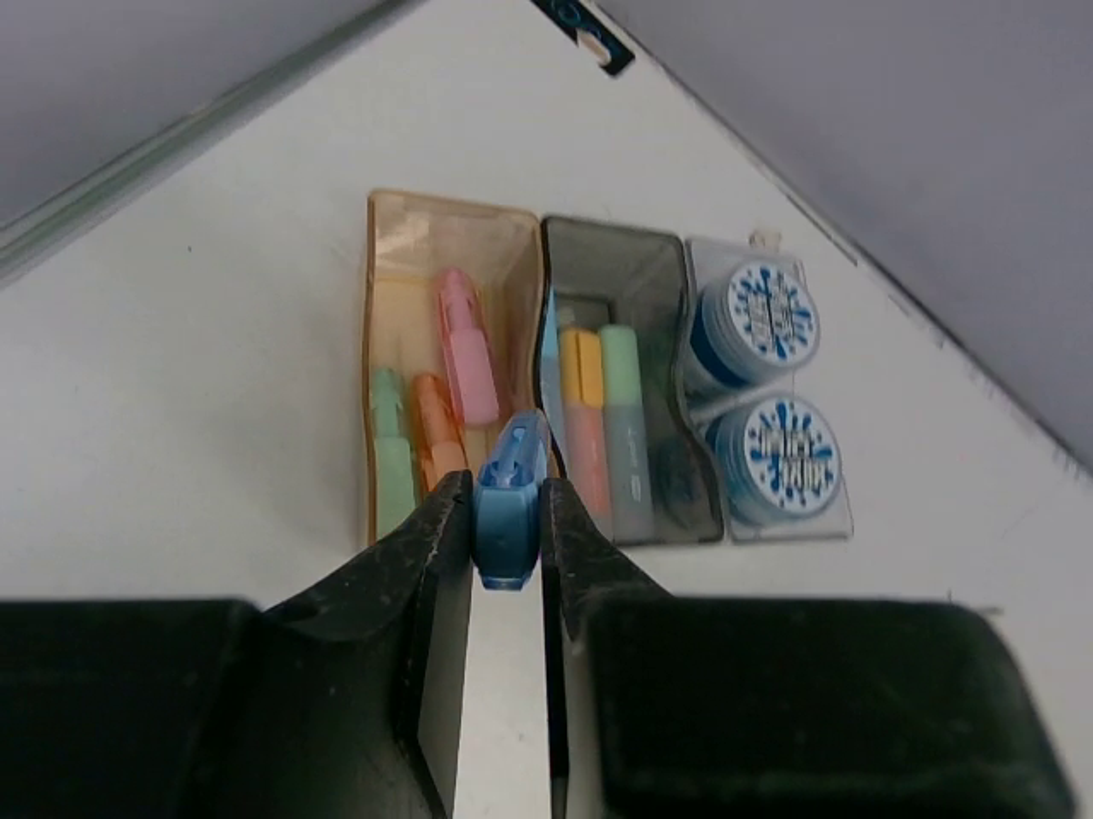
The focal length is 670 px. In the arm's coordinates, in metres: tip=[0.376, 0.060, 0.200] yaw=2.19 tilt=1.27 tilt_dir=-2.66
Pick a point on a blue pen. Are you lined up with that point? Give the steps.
Blue pen: pixel (514, 473)
Going straight down, the gripper lands at: (365, 578)
Gap right in the image ≈ -0.004 m
Gap up in the image ≈ 0.001 m
Image right, in the arm's axes = (cos(yaw), sin(yaw)) = (cos(2.19), sin(2.19)) = (-0.580, 0.814)
Image up, in the arm's axes = (-sin(yaw), cos(yaw)) = (-0.814, -0.580)
Move = gap right · image right + gap up · image up = -0.004 · (-0.580, 0.814) + 0.001 · (-0.814, -0.580) = (0.002, -0.004) m
Target = tip + move = (0.376, 0.060) + (0.002, -0.004) = (0.378, 0.056) m
Distance to move = √(0.002² + (-0.004)²) = 0.004 m
Lined up (within 0.02 m)? 0.004 < 0.02, so yes
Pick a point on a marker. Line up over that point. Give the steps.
Marker: pixel (624, 417)
Going straight down, the gripper lands at: (365, 578)
Gap right in the image ≈ 0.124 m
Gap up in the image ≈ 0.087 m
Image right, in the arm's axes = (cos(yaw), sin(yaw)) = (cos(2.19), sin(2.19)) = (-0.580, 0.814)
Image up, in the arm's axes = (-sin(yaw), cos(yaw)) = (-0.814, -0.580)
Move = gap right · image right + gap up · image up = 0.124 · (-0.580, 0.814) + 0.087 · (-0.814, -0.580) = (-0.143, 0.050) m
Target = tip + move = (0.376, 0.060) + (-0.143, 0.050) = (0.233, 0.110) m
Distance to move = √((-0.143)² + 0.050²) = 0.151 m
Already lined up (within 0.02 m)? 0.151 ≥ 0.02, so no
